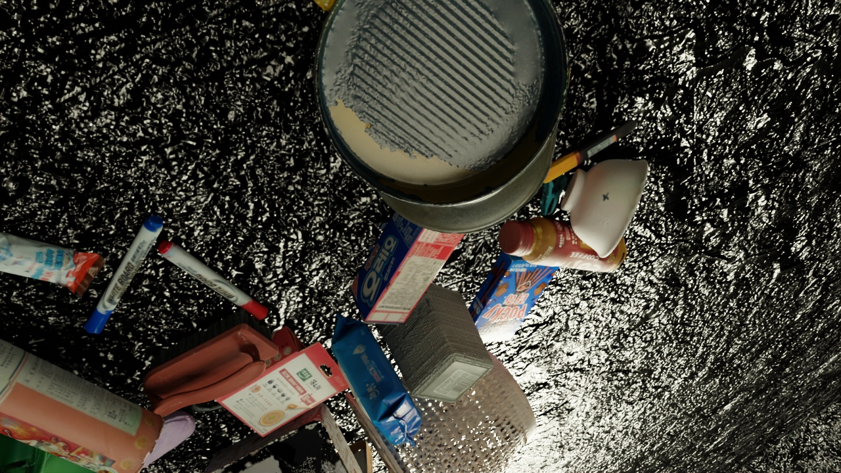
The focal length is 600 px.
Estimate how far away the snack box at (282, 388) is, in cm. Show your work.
Edge pixels: (236, 417), (335, 361)
True size ≈ 13.3 cm
Size in pixels = √((335 − 236)² + (417 − 361)²) = 114 px
Depth = focal length × true size / size in pixels = 600 × 13.3 / 114 = 70.0 cm
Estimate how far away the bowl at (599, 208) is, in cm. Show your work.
Edge pixels: (644, 160), (599, 257)
True size ≈ 12.1 cm
Size in pixels = √((644 − 599)² + (257 − 160)²) = 107 px
Depth = focal length × true size / size in pixels = 600 × 12.1 / 107 = 67.9 cm
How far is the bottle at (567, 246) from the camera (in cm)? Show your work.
Edge pixels: (499, 232), (625, 257)
True size ≈ 15.6 cm
Size in pixels = √((625 − 499)² + (257 − 232)²) = 128 px
Depth = focal length × true size / size in pixels = 600 × 15.6 / 128 = 73.1 cm
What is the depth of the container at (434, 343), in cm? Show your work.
Edge pixels: (420, 298), (466, 391)
True size ≈ 12.5 cm
Size in pixels = √((466 − 420)² + (391 − 298)²) = 104 px
Depth = focal length × true size / size in pixels = 600 × 12.5 / 104 = 72.1 cm
